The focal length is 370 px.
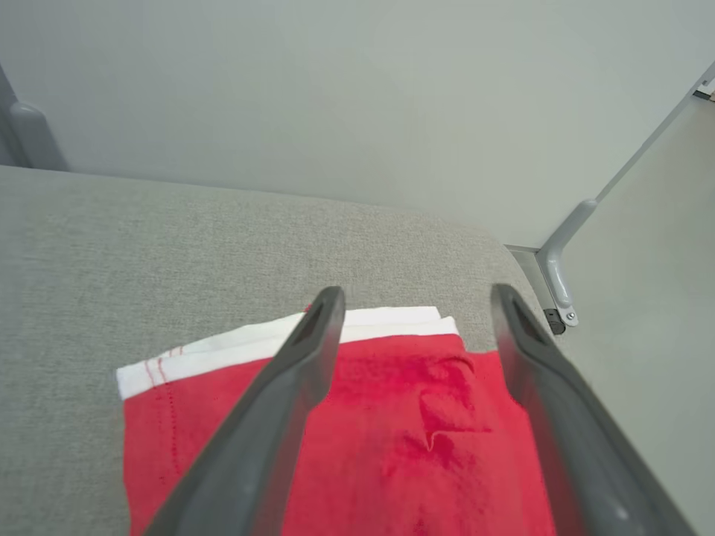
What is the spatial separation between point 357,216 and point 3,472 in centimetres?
29.3

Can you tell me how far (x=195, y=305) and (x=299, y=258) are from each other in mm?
86

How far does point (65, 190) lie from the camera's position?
0.309 meters

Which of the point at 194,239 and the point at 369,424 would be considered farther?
the point at 194,239

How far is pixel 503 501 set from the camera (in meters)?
0.200

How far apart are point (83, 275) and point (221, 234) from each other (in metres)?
0.093

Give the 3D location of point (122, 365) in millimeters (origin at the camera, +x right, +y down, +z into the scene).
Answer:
(-136, 57, 228)

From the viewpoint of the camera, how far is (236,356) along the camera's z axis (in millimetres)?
239

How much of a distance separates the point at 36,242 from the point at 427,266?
0.295 m

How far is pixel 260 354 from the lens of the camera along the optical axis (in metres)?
0.241

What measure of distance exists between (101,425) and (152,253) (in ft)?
0.396

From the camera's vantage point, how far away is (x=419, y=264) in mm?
347

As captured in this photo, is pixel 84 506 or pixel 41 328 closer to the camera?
pixel 84 506

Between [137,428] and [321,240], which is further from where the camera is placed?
[321,240]

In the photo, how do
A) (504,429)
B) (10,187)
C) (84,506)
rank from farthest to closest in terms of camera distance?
(10,187) > (504,429) > (84,506)

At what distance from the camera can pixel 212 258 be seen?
0.960 feet

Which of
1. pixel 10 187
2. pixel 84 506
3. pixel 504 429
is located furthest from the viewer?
pixel 10 187

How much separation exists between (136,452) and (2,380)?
0.085 m

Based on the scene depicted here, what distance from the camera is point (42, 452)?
195mm

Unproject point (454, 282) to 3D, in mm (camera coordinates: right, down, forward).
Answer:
(91, 14, 338)

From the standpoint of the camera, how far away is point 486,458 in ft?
0.691

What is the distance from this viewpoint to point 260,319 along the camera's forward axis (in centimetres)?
26.4

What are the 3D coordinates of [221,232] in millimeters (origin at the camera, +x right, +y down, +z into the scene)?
(-109, -28, 313)
